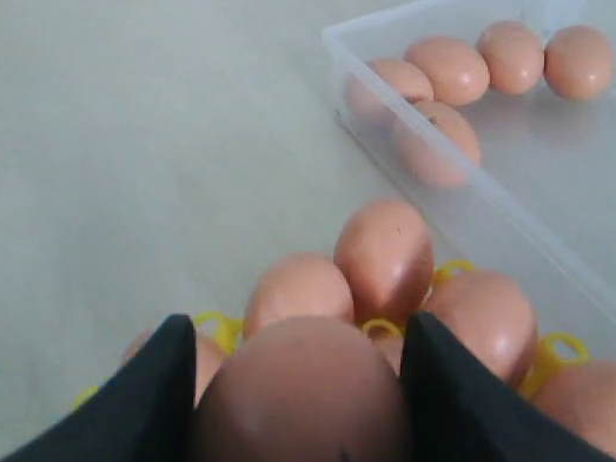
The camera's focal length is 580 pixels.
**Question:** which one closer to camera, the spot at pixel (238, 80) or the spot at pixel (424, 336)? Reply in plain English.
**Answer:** It looks like the spot at pixel (424, 336) is nearer.

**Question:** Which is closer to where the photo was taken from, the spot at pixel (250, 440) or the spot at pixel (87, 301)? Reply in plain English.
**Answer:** It looks like the spot at pixel (250, 440) is nearer.

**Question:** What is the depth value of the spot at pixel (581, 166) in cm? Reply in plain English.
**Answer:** The camera is 36.7 cm from the spot at pixel (581, 166).

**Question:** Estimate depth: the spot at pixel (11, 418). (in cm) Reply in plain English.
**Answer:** Roughly 25.6 cm.

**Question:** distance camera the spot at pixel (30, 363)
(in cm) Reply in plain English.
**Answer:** About 27.5 cm.

